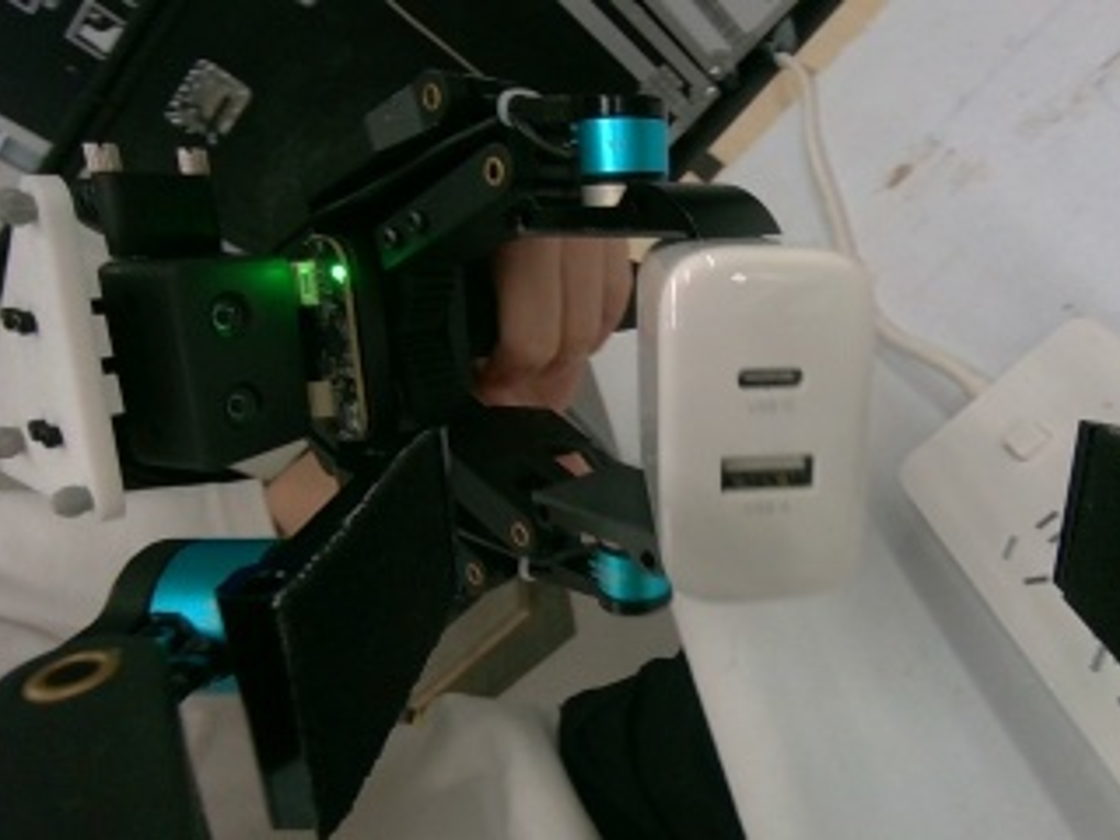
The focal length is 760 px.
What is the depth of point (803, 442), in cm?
9.4
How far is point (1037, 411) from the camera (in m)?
0.253
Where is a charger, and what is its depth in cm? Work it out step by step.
Pixel: (754, 306)
Opposite edges: (754, 243), (754, 596)
Size in the image = 596 - 243 = 353 px
Physical size ≈ 4.5 cm
Distance = focal length · physical size / size in the image = 760 · 4.5 / 353 = 9.7 cm
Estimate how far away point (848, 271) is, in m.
0.090
